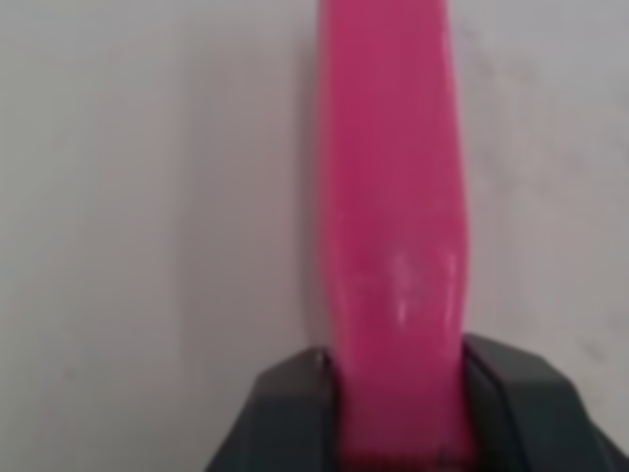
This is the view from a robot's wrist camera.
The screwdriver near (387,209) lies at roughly 9.4 centimetres from the camera.
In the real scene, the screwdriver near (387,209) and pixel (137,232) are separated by 4.9 centimetres, point to point.
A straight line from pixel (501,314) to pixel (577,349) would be 1.3 centimetres long.
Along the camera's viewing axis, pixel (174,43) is 14.9 centimetres out.
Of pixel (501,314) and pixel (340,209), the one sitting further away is pixel (501,314).
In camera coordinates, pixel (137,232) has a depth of 12.4 centimetres.
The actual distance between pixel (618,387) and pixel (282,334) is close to 5.4 centimetres.
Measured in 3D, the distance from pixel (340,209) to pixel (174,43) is 7.1 centimetres.
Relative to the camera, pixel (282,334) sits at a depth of 11.5 centimetres.
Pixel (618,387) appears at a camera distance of 11.4 centimetres.
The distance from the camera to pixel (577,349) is 11.7 centimetres.
